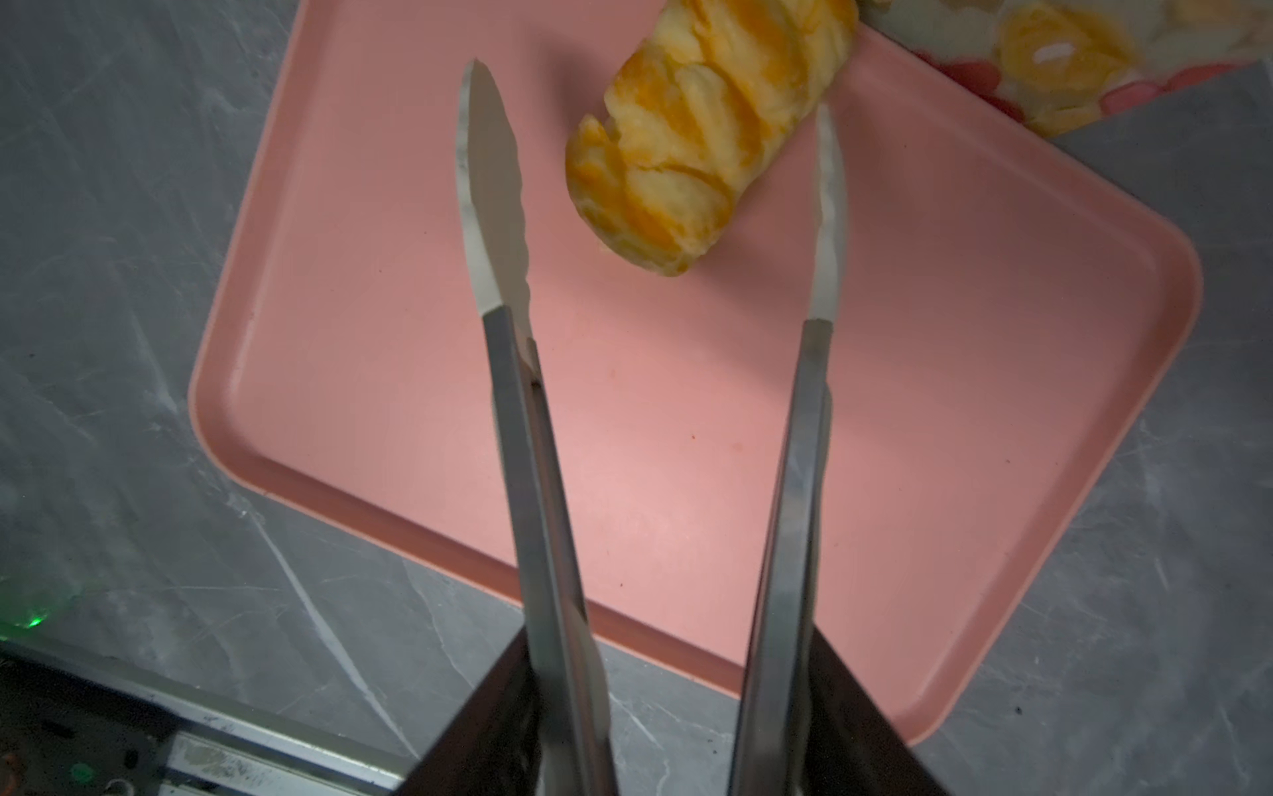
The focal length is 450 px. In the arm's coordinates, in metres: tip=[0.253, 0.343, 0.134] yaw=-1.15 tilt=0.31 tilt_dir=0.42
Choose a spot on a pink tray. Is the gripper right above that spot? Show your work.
Pink tray: at (620, 448)
Spot straight below the gripper: (661, 457)
Error right in the image ≈ -0.019 m
Error up in the image ≈ 0.004 m
Image right, in the arm's axes = (cos(yaw), sin(yaw)) = (cos(-1.15), sin(-1.15)) = (0.408, -0.913)
Image up, in the arm's axes = (-sin(yaw), cos(yaw)) = (0.913, 0.408)
Move = error right × image right + error up × image up = -0.019 × (0.408, -0.913) + 0.004 × (0.913, 0.408) = (-0.004, 0.019) m
Goal = tip + move = (0.253, 0.343) + (-0.004, 0.019) = (0.249, 0.362) m
Distance to move = √((-0.004)² + 0.019²) = 0.019 m
Lined up (within 0.02 m)? 0.019 < 0.02, so yes
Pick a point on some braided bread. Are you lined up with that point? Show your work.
Braided bread: at (709, 131)
Spot straight below the gripper: (661, 457)
Error right in the image ≈ 0.016 m
Error up in the image ≈ 0.120 m
Image right, in the arm's axes = (cos(yaw), sin(yaw)) = (cos(-1.15), sin(-1.15)) = (0.408, -0.913)
Image up, in the arm's axes = (-sin(yaw), cos(yaw)) = (0.913, 0.408)
Move = error right × image right + error up × image up = 0.016 × (0.408, -0.913) + 0.120 × (0.913, 0.408) = (0.116, 0.034) m
Goal = tip + move = (0.253, 0.343) + (0.116, 0.034) = (0.369, 0.377) m
Distance to move = √(0.116² + 0.034²) = 0.121 m
Lined up (within 0.02 m)? 0.121 ≥ 0.02, so no
